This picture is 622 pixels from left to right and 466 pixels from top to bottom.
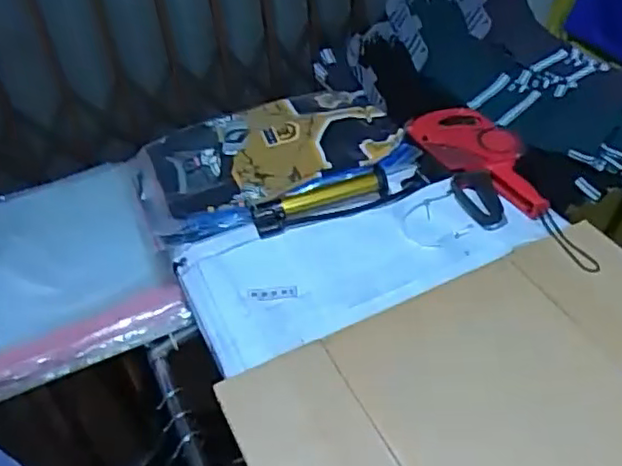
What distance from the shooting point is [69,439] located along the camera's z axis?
1230 millimetres

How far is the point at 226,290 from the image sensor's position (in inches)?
31.58

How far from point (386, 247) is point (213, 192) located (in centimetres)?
26.4

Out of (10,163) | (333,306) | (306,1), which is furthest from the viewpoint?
(306,1)

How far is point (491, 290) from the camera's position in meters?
0.74

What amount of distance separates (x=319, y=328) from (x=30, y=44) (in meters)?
1.41

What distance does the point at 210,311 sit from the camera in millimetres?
786

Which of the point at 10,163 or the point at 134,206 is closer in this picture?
the point at 134,206

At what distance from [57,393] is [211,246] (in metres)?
0.62

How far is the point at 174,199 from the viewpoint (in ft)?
3.07

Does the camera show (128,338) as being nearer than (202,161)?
Yes

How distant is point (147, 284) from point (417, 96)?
0.60m

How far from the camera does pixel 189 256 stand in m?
0.84

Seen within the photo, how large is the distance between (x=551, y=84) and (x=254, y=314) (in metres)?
0.67

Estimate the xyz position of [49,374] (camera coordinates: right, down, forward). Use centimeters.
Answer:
(-33.6, 18.2, 83.9)

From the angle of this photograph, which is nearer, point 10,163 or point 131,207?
point 131,207

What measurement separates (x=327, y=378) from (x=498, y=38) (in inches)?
32.52

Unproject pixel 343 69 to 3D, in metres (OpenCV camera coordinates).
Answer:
(0.065, -0.327, 1.304)

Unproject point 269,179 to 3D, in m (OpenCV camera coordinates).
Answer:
(-0.060, -0.078, 0.949)

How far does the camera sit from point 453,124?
0.94 m

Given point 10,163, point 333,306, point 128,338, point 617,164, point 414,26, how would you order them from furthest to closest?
point 10,163
point 414,26
point 617,164
point 128,338
point 333,306

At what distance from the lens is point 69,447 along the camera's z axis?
1.23m

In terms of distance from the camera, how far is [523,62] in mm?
1102
